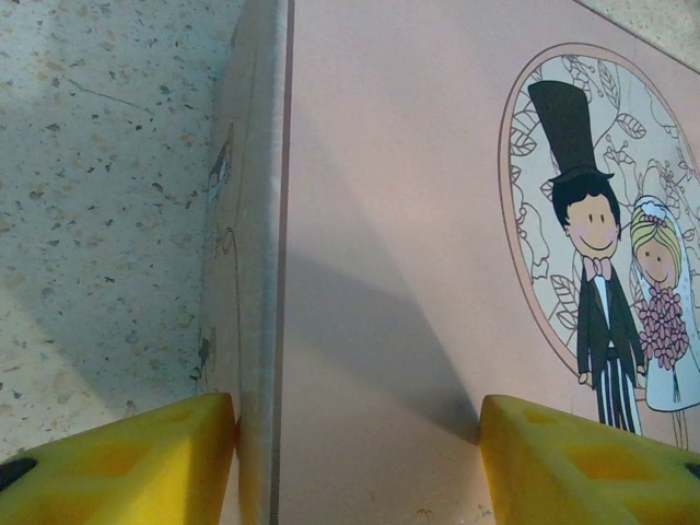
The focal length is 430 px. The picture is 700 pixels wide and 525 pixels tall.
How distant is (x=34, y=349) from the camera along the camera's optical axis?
0.126 metres

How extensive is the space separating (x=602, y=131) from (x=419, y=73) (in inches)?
2.91

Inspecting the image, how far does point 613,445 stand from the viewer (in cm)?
6.9

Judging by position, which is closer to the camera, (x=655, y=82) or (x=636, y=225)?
(x=636, y=225)

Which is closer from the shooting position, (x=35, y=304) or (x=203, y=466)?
(x=203, y=466)

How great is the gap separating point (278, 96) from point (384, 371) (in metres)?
0.061

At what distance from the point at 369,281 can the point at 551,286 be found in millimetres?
58

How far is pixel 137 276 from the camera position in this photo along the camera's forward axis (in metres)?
0.143

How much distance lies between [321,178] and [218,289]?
52 mm

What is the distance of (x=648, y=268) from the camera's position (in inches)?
5.47

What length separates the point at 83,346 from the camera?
0.433 ft

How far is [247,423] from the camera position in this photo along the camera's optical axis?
8.3 centimetres

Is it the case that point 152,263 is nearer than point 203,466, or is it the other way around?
point 203,466

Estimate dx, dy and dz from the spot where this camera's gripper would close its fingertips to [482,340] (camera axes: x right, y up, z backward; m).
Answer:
(0.030, 0.016, -0.007)

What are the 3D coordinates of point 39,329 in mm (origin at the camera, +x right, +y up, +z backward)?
(-94, -21, -127)

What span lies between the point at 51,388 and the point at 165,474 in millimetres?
90

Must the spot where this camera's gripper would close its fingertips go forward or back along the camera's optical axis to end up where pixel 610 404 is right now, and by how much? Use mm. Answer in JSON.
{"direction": "forward", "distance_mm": 26}

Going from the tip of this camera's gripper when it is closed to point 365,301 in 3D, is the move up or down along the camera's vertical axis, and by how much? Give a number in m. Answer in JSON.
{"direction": "up", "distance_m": 0.026}

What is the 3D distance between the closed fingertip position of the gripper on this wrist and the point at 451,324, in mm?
30

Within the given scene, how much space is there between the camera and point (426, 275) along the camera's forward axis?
0.314 feet

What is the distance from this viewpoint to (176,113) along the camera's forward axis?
15.8 centimetres

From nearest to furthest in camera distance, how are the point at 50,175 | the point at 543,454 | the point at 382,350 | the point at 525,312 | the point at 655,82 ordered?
1. the point at 543,454
2. the point at 382,350
3. the point at 525,312
4. the point at 50,175
5. the point at 655,82

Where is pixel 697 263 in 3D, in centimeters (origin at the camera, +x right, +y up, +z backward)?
(12.8, 0.0, -15.5)

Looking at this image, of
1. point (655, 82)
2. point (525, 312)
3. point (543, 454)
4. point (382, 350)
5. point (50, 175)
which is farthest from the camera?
point (655, 82)

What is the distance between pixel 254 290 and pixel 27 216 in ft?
0.312

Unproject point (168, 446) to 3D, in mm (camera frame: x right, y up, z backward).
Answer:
(-29, -29, -67)

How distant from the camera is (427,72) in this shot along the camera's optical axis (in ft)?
0.355
